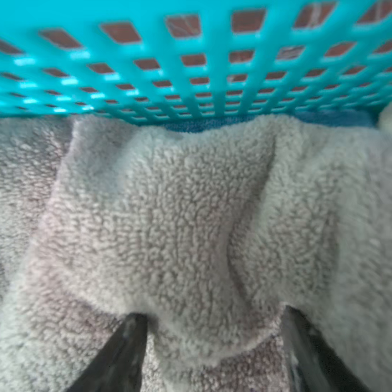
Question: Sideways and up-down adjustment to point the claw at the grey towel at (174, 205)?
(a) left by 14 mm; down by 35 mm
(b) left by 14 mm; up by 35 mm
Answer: b

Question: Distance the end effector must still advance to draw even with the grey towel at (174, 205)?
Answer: 21 mm

